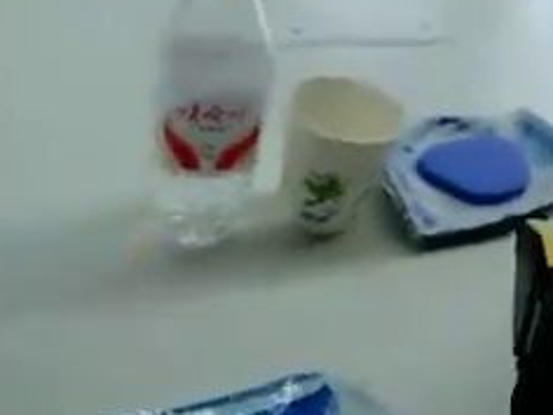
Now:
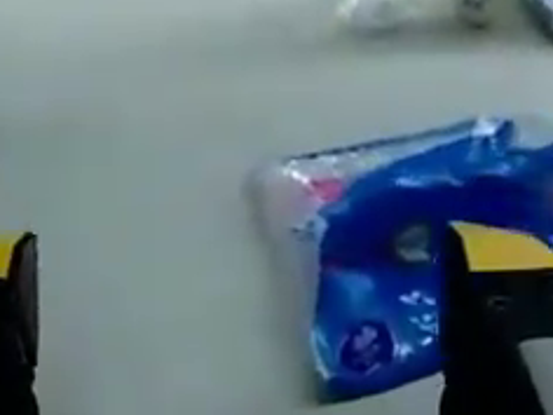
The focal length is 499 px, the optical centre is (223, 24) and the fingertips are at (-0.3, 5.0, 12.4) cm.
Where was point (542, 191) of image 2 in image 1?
out of view
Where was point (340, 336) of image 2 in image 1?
out of view
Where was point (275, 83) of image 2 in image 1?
[77, 325]
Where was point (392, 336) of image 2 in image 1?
out of view
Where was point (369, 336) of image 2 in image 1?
out of view
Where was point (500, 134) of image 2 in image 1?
[314, 400]
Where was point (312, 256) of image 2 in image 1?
out of view
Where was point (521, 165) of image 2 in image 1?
out of view
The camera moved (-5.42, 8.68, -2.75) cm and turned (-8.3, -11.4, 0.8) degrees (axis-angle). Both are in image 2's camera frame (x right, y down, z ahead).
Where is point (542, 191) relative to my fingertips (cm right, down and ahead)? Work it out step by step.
Match in image 1: out of view, so can't triangulate
Estimated depth ≈ 16.8 cm
Right of the camera ≈ 13.3 cm
Down from the camera ≈ 6.9 cm
From the fingertips = (right, down, depth) - fingertips = (13.3, 6.9, 16.8) - (-0.3, 5.0, 12.4) = (13.6, 1.9, 4.4) cm
Would the fingertips close on that exact spot? no
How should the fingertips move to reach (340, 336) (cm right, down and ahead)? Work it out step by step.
Match in image 1: out of view, so can't triangulate
Estimated depth ≈ 13.7 cm
Right of the camera ≈ 3.8 cm
Down from the camera ≈ 10.2 cm
From the fingertips = (right, down, depth) - fingertips = (3.8, 10.2, 13.7) - (-0.3, 5.0, 12.4) = (4.1, 5.2, 1.3) cm
Would the fingertips close on that exact spot? no
